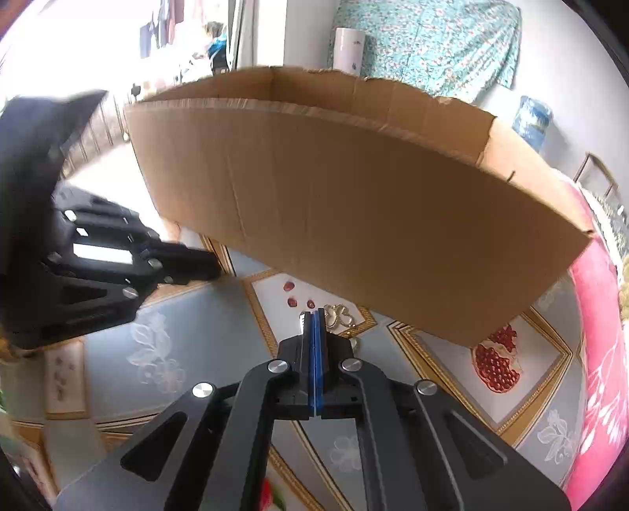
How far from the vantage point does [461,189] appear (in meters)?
0.067

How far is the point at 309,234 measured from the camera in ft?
0.381

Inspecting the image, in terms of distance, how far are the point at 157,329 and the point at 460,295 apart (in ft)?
0.533

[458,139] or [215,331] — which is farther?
[458,139]

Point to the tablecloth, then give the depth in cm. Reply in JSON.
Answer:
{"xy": [205, 334], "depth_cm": 12.0}

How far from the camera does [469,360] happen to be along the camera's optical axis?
118 millimetres

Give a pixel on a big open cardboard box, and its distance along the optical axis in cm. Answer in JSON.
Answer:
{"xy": [354, 219], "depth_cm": 9.8}

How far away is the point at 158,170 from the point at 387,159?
0.150 metres

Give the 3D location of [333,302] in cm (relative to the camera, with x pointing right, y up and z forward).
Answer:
(1.4, -2.5, 14.3)

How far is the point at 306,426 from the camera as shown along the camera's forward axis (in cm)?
9.5

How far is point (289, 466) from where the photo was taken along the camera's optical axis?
0.265 feet

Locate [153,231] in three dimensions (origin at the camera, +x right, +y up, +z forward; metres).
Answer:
(-0.092, 0.017, 0.121)

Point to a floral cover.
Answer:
[432, 39]

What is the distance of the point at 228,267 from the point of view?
0.153 metres

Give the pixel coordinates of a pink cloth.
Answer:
(597, 353)

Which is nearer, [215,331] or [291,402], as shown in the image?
[291,402]

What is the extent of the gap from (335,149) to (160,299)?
13.3cm

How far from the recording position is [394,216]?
8.8 cm

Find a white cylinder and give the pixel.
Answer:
(348, 49)

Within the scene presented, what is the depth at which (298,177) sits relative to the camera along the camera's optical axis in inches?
3.72

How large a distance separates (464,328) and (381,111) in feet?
0.839

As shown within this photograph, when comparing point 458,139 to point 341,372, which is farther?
point 458,139
